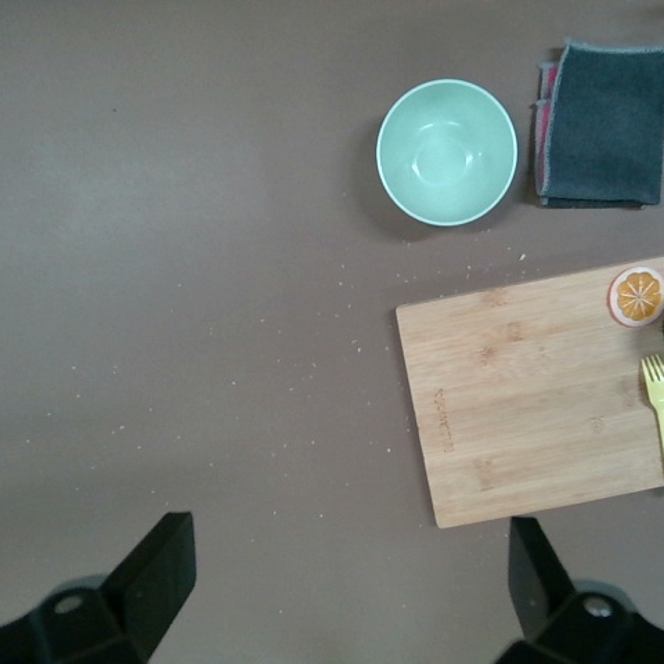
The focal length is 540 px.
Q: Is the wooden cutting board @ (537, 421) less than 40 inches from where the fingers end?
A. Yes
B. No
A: A
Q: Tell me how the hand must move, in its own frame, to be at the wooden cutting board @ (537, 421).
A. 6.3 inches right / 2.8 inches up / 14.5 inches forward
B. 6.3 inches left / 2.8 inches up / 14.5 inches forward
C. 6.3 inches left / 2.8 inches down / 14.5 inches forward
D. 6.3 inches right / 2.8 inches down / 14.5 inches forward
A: D
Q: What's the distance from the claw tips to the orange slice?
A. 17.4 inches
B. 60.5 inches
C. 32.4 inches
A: A
